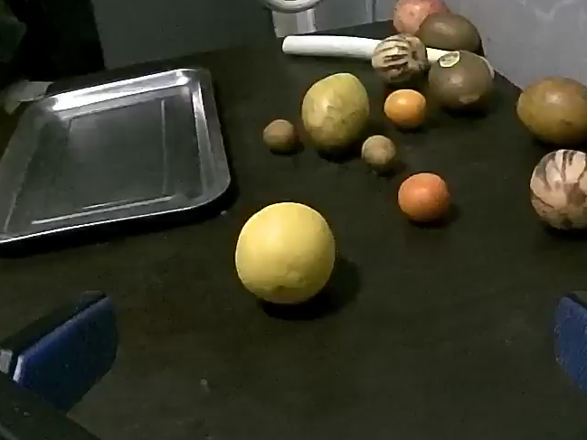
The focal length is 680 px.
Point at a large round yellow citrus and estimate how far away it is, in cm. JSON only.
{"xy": [286, 254], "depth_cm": 36.8}
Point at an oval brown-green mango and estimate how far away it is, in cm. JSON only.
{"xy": [560, 109], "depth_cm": 51.2}
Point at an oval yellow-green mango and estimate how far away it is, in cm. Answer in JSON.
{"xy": [336, 112], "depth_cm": 54.0}
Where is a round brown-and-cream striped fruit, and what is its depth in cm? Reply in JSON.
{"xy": [571, 189], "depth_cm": 40.5}
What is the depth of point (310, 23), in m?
1.146
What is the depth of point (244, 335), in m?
0.374
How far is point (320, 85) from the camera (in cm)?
55.7
